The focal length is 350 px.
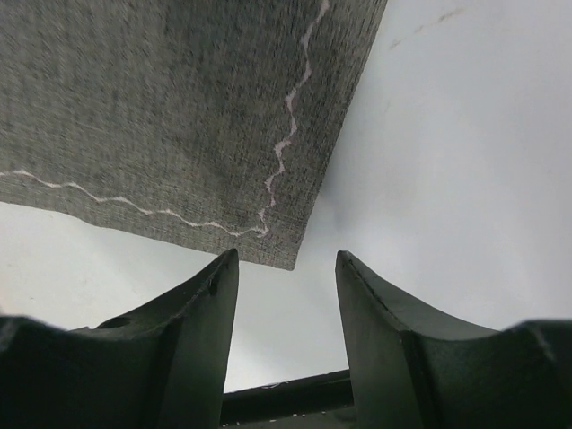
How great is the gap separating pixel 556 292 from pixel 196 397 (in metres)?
0.22

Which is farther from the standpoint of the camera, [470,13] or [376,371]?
[470,13]

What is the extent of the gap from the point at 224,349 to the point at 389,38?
5.30 inches

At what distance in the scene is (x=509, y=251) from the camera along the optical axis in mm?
189

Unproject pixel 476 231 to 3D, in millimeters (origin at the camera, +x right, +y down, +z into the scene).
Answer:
(103, 9, 184)

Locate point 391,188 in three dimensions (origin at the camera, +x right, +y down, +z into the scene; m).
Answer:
(0.054, -0.013, 0.176)

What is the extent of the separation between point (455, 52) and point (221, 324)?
0.455 feet

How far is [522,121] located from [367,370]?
0.436ft

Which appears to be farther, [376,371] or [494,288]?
[494,288]

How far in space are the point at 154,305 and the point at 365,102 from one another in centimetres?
12.1

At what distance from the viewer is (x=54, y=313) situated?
0.859 ft

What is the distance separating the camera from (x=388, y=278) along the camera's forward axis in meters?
0.21

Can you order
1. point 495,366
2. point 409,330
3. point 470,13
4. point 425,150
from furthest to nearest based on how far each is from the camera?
point 425,150, point 470,13, point 409,330, point 495,366

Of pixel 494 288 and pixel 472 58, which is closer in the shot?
pixel 472 58

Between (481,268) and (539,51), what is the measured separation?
0.12m

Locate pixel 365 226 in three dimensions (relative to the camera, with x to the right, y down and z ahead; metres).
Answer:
(0.044, 0.007, 0.190)

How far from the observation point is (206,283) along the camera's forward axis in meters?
0.10

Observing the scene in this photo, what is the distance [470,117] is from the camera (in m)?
0.15

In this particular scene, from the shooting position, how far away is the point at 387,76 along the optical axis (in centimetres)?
14.7

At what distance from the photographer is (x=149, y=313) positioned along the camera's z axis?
80 millimetres

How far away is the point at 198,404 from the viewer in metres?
0.09

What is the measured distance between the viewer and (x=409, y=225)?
187 mm

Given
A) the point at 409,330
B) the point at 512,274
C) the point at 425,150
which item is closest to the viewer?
the point at 409,330
